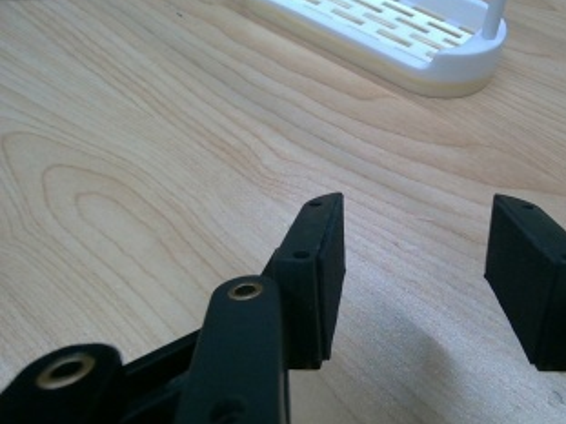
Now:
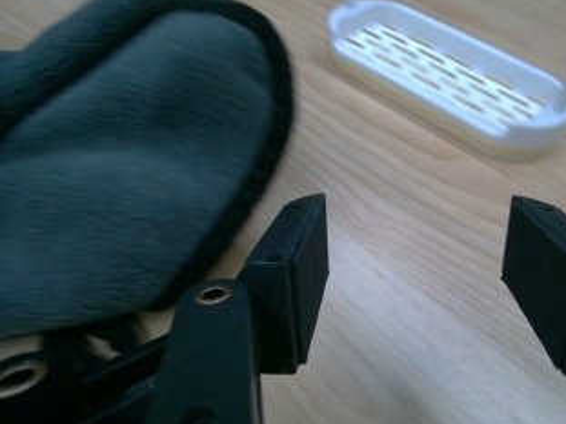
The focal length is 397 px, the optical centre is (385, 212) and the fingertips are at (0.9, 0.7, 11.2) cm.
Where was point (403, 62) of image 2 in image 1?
out of view
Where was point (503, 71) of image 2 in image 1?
[434, 3]
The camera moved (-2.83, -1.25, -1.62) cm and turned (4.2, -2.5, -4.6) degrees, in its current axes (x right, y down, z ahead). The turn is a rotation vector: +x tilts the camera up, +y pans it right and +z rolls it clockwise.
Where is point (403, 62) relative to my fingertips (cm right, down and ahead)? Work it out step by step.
Match in image 1: out of view, so can't triangulate
Depth ~ 25.4 cm
Right of the camera = (x - centre x) * depth / focal length = (403 - 385) * 25.4 / 397 = 1.2 cm
Down from the camera = (y - centre y) * depth / focal length = (62 - 212) * 25.4 / 397 = -9.6 cm
Offset = (right, down, depth) - fingertips = (1.2, -9.6, 25.4) - (0.9, 0.7, 11.2) = (0.3, -10.3, 14.2) cm
If I closed now, would that point be between the fingertips? no
